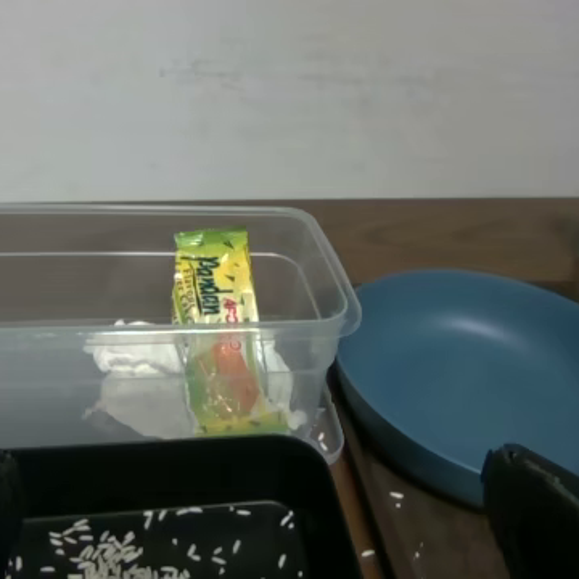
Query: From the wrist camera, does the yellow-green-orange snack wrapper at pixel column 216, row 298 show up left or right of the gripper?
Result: Left.
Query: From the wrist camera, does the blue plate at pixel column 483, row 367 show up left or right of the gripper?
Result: Right.
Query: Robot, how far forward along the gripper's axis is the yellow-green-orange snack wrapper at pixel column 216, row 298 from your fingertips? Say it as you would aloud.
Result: Twenty-one centimetres.
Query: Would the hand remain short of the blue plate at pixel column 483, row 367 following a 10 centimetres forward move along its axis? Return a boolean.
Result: True
